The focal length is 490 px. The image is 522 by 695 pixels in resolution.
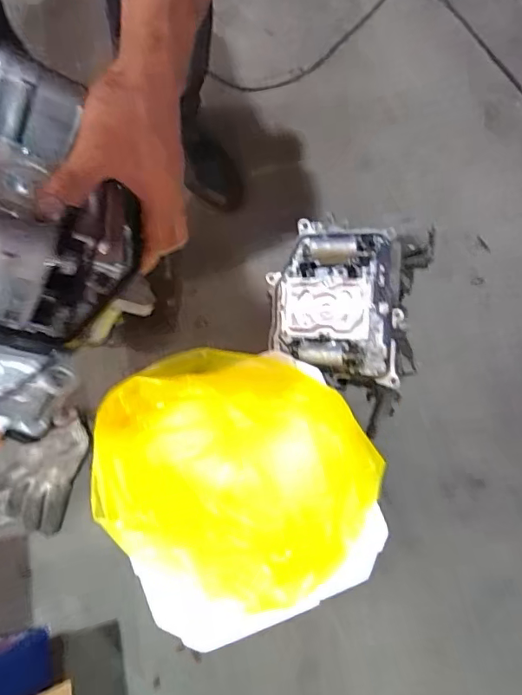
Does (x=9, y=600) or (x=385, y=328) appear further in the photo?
(x=9, y=600)

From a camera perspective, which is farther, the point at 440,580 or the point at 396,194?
the point at 396,194

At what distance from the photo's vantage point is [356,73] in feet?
3.346

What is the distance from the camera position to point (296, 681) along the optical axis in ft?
2.576

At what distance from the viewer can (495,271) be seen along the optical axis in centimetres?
90.9

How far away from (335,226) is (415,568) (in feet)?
1.902

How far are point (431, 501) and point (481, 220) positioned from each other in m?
0.524

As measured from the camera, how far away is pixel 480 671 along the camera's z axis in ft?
2.639

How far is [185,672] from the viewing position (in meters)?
0.793

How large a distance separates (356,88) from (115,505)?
91.2 centimetres

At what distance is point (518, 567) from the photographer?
2.806ft

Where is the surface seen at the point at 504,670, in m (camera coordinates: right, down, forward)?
(0.396, 0.526, 0.805)

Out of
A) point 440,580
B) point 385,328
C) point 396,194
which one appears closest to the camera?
point 385,328

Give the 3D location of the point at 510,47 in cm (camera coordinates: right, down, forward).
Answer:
(52.3, -63.0, 103.6)

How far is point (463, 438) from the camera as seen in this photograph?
85.8cm

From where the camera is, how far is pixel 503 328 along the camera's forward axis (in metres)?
0.894

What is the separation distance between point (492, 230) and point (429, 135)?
0.748ft

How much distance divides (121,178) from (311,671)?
79.5 cm

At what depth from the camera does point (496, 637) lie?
0.826 meters

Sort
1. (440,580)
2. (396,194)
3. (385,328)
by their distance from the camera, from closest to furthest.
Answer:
(385,328)
(440,580)
(396,194)

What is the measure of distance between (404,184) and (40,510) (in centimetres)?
87.8

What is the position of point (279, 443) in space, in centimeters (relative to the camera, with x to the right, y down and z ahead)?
(2.8, 14.5, 74.5)

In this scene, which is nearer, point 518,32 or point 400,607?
point 400,607
